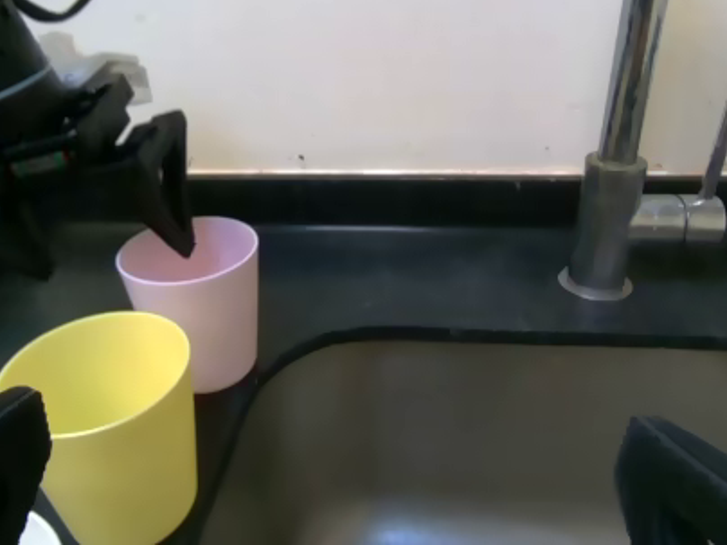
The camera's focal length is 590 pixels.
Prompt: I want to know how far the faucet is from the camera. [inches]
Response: 14.9 inches

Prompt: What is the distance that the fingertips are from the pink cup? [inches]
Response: 8.3 inches

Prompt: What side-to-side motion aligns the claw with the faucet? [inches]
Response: 7.2 inches to the right

